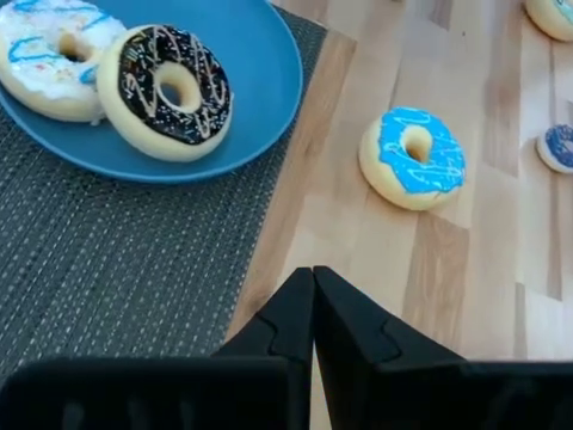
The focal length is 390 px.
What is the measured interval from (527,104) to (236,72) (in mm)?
299

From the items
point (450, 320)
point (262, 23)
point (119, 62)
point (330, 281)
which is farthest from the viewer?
point (262, 23)

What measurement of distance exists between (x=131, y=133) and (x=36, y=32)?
8.0 centimetres

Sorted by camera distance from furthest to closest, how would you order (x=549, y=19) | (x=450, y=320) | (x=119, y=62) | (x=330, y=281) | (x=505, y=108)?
(x=549, y=19) > (x=505, y=108) > (x=450, y=320) > (x=119, y=62) > (x=330, y=281)

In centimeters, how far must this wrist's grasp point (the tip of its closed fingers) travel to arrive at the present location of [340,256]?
15.8

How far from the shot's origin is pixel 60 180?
0.757ft

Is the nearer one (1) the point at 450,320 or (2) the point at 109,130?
(2) the point at 109,130

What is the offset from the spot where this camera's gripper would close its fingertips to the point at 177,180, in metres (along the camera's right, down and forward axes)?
(-0.070, -0.039, 0.109)

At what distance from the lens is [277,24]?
11.52 inches

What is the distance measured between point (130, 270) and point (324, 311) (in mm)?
170

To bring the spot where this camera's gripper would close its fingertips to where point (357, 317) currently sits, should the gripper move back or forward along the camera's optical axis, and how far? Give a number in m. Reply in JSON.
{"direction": "back", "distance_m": 0.036}

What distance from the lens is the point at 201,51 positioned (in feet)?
0.786

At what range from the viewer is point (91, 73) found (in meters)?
0.221

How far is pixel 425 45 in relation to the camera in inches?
15.18

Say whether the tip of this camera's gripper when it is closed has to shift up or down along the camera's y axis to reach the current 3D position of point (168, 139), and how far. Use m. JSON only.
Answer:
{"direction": "up", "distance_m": 0.063}

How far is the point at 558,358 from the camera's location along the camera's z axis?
0.282 m

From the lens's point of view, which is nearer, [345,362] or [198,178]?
[345,362]

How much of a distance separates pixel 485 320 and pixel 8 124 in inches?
13.52

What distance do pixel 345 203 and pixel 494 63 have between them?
0.261m

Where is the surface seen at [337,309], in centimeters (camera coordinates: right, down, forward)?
(1.0, 1.9, 7.7)

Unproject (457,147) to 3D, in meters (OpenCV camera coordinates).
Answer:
(0.131, -0.052, 0.298)

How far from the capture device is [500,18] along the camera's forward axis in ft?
1.465

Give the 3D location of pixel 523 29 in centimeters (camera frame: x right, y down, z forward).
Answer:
(27.5, -21.5, 45.1)

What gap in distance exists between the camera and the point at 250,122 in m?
0.272

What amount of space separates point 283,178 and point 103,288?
0.447ft

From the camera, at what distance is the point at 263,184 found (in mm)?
269

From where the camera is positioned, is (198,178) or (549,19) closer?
(198,178)
